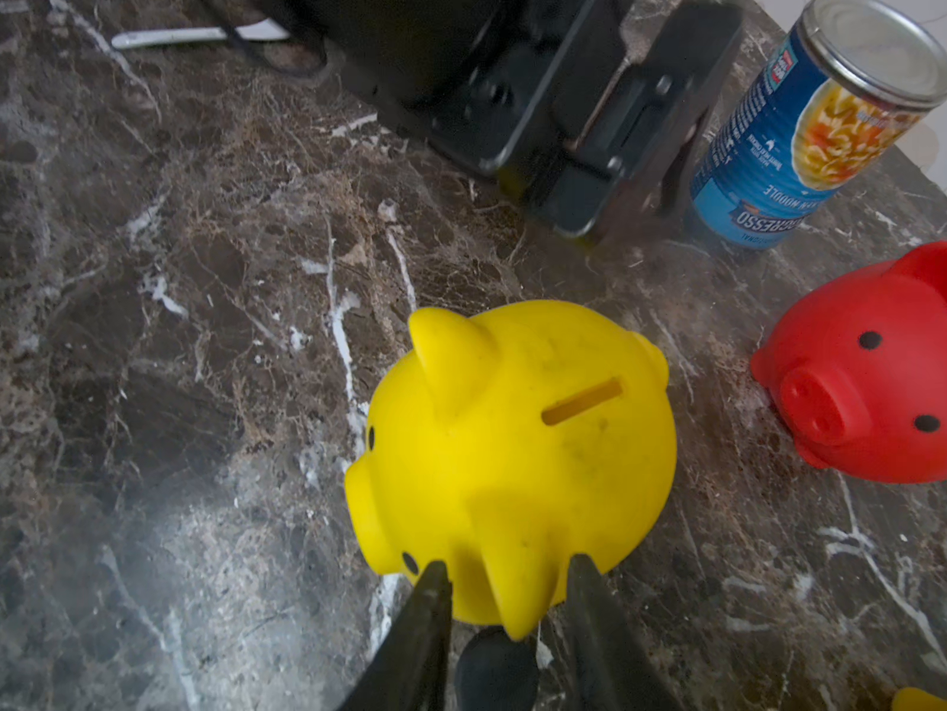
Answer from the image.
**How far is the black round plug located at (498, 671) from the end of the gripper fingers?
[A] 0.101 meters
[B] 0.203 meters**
[A]

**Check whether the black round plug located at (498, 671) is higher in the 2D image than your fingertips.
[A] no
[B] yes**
[A]

